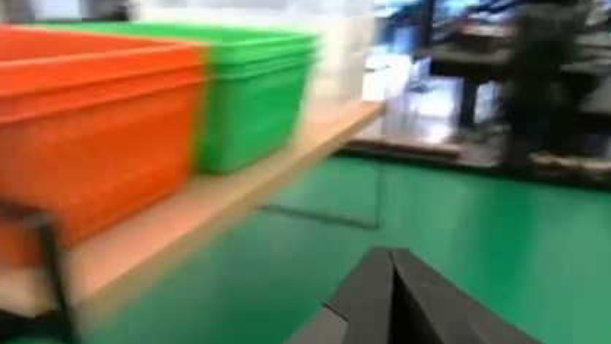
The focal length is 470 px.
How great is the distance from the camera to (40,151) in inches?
6.69

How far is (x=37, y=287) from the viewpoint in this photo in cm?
16.3

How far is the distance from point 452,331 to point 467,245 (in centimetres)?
48.7

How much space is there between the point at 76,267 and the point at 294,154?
0.570 ft

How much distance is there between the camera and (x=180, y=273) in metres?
0.470

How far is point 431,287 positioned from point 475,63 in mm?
1021

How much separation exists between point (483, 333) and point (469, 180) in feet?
2.302

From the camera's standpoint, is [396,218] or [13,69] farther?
[396,218]

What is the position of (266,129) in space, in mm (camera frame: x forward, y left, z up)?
(315, 25, 27)

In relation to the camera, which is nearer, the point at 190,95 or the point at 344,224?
the point at 190,95

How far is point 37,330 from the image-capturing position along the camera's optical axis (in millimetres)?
164

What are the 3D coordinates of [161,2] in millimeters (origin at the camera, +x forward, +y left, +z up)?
(451, 131, 155)

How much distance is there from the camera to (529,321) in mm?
384

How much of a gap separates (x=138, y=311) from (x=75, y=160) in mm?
259

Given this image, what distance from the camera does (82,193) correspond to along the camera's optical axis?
0.632 ft

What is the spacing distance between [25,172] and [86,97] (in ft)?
0.109

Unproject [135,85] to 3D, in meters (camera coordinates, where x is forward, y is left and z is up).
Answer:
(0.201, 0.069, 0.035)

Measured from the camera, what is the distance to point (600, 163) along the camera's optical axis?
0.728 meters

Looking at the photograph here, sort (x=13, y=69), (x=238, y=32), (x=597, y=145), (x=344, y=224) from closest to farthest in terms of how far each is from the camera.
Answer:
(x=13, y=69), (x=238, y=32), (x=344, y=224), (x=597, y=145)

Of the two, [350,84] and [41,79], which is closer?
[41,79]

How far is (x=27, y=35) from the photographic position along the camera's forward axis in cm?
29.3

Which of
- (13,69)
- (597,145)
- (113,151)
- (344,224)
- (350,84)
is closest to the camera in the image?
(13,69)

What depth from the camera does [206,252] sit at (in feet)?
1.674
